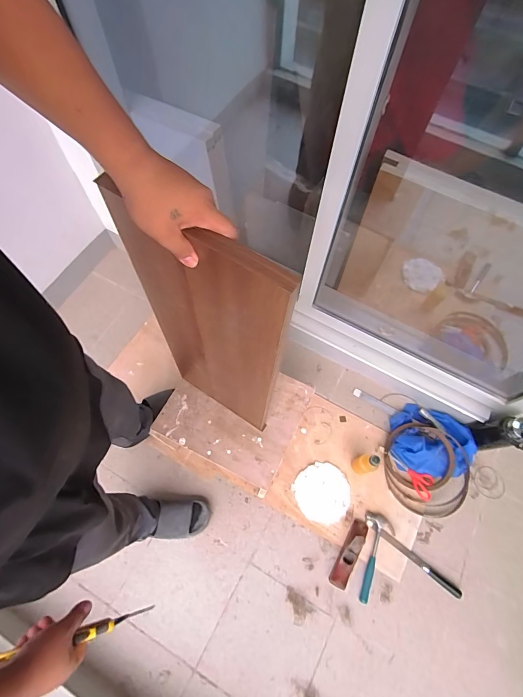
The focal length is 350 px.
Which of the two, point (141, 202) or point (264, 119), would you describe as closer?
point (141, 202)

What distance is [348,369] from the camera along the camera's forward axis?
4.282 feet

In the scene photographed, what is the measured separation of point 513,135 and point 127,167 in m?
1.879

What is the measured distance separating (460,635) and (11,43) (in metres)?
1.519

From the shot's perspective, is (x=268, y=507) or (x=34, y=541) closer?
(x=34, y=541)

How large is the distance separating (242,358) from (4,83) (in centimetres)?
42.1

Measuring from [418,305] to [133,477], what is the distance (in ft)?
3.947

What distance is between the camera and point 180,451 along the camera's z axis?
1.178 m

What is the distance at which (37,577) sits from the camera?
1.393ft

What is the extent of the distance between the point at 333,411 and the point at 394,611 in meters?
0.600

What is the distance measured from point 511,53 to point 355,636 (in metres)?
1.724

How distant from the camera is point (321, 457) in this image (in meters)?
1.181

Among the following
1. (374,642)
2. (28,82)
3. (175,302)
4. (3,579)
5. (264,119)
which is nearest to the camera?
(28,82)

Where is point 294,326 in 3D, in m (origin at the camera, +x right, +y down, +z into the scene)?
(0.119, -0.078, 1.256)

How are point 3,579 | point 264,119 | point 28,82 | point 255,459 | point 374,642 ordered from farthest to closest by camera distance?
1. point 264,119
2. point 374,642
3. point 255,459
4. point 3,579
5. point 28,82

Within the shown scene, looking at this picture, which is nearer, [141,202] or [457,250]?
[141,202]

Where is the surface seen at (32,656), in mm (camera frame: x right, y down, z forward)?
(-267, 359, 409)

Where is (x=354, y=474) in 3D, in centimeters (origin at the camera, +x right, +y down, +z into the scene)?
(30.7, 41.6, 116.0)

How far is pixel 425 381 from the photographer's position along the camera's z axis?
1.153 m

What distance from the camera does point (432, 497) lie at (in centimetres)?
111.9

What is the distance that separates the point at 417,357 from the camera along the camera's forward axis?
1.133 metres

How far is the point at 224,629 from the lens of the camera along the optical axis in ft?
3.255

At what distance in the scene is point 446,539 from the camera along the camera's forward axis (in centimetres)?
110.3
